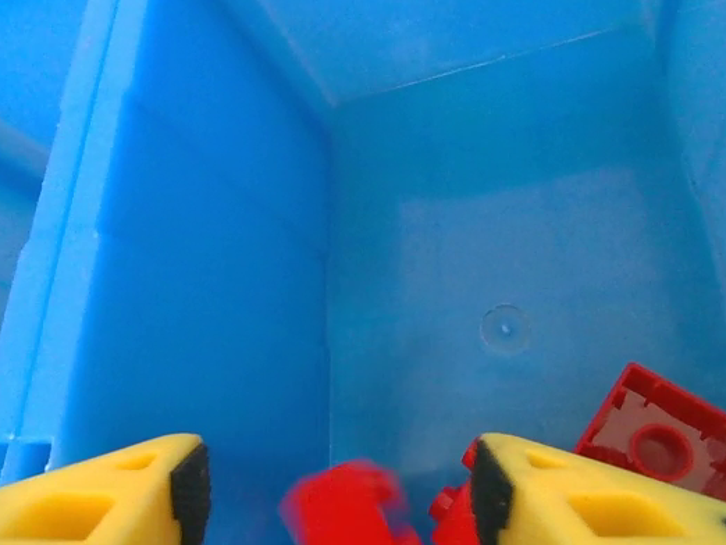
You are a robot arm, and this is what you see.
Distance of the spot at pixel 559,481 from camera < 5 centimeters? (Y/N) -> N
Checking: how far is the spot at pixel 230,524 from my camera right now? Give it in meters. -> Maybe 0.133 meters.
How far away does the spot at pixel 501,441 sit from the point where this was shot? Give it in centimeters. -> 8.8 centimeters.
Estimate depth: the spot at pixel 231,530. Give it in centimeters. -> Close to 13.3 centimeters.
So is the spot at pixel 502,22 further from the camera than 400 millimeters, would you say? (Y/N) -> N
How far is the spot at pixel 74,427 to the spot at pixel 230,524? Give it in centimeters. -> Around 5.4 centimeters.
